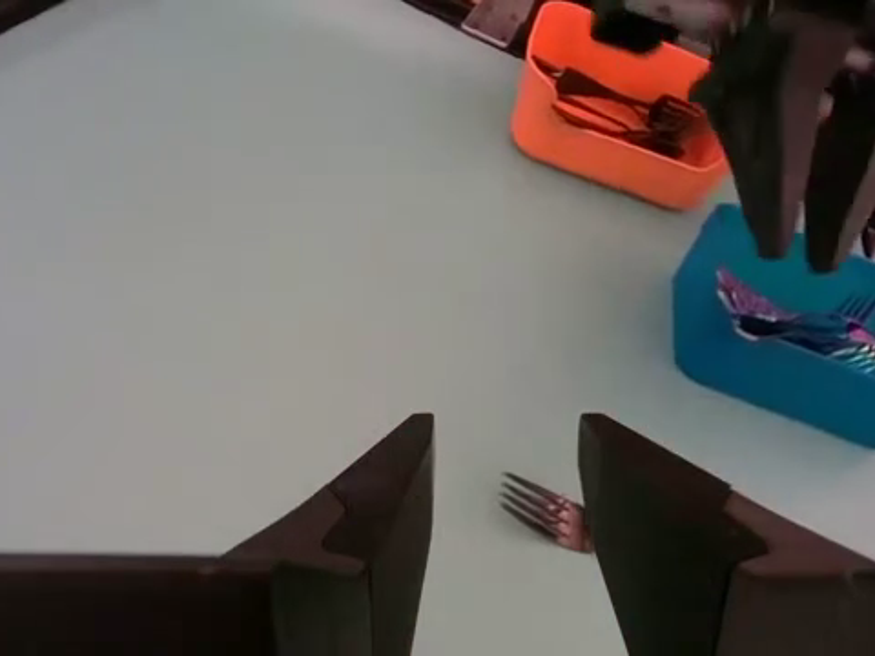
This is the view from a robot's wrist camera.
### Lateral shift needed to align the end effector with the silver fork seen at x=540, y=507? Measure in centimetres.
right 3.8 centimeters

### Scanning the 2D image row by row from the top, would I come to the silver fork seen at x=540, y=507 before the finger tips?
no

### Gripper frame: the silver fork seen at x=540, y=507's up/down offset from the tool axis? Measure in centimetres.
down 14.0 centimeters

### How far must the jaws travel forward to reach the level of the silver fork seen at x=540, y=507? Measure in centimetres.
16.9 centimeters

